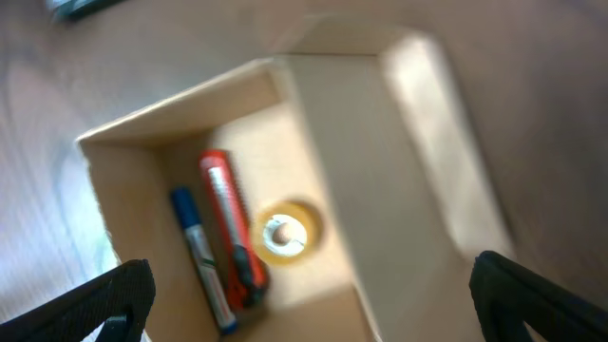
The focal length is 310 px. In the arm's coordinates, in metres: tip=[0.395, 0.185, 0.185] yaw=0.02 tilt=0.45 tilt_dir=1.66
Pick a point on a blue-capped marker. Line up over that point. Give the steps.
Blue-capped marker: at (182, 200)
Where the gripper would land: (309, 212)
Gap right in the image ~ -0.118 m
Gap up in the image ~ 0.009 m
Image right, in the arm's axes = (cos(yaw), sin(yaw)) = (cos(0.02), sin(0.02)) = (1.000, 0.020)
Image up, in the arm's axes = (-sin(yaw), cos(yaw)) = (-0.020, 1.000)
Move = gap right * image right + gap up * image up = -0.118 * (1.000, 0.020) + 0.009 * (-0.020, 1.000) = (-0.118, 0.007) m
Goal = tip + move = (0.395, 0.185) + (-0.118, 0.007) = (0.277, 0.192) m
Distance to move = sqrt((-0.118)**2 + 0.007**2) = 0.118 m
Lined up already (within 0.02 m)? 0.118 >= 0.02, so no
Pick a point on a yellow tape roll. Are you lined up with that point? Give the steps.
Yellow tape roll: at (283, 231)
Where the gripper would land: (309, 212)
Gap right in the image ~ -0.023 m
Gap up in the image ~ -0.018 m
Image right, in the arm's axes = (cos(yaw), sin(yaw)) = (cos(0.02), sin(0.02)) = (1.000, 0.020)
Image up, in the arm's axes = (-sin(yaw), cos(yaw)) = (-0.020, 1.000)
Move = gap right * image right + gap up * image up = -0.023 * (1.000, 0.020) + (-0.018) * (-0.020, 1.000) = (-0.023, -0.018) m
Goal = tip + move = (0.395, 0.185) + (-0.023, -0.018) = (0.372, 0.167) m
Distance to move = sqrt((-0.023)**2 + (-0.018)**2) = 0.029 m
Lined up (within 0.02 m)? 0.029 >= 0.02, so no
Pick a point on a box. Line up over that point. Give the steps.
Box: at (334, 117)
Where the gripper would land: (309, 212)
Gap right in the image ~ 0.019 m
Gap up in the image ~ 0.076 m
Image right, in the arm's axes = (cos(yaw), sin(yaw)) = (cos(0.02), sin(0.02)) = (1.000, 0.020)
Image up, in the arm's axes = (-sin(yaw), cos(yaw)) = (-0.020, 1.000)
Move = gap right * image right + gap up * image up = 0.019 * (1.000, 0.020) + 0.076 * (-0.020, 1.000) = (0.017, 0.076) m
Goal = tip + move = (0.395, 0.185) + (0.017, 0.076) = (0.412, 0.261) m
Distance to move = sqrt(0.017**2 + 0.076**2) = 0.078 m
Lined up already (within 0.02 m)? 0.078 >= 0.02, so no
